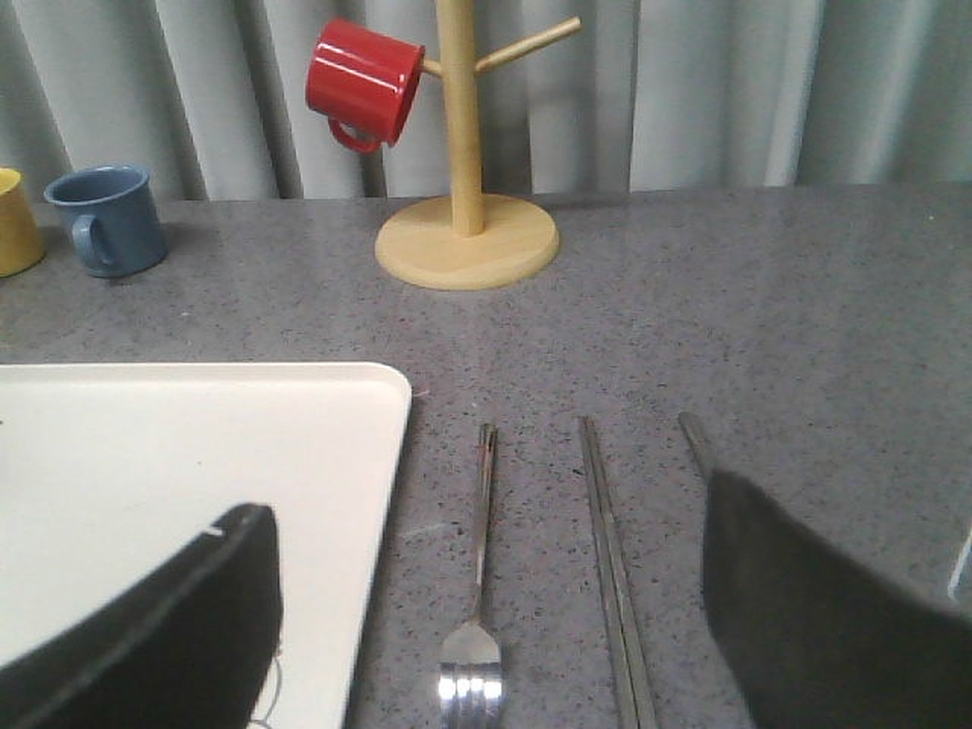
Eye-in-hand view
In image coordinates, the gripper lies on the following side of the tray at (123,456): right.
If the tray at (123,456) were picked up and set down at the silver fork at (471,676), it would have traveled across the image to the right.
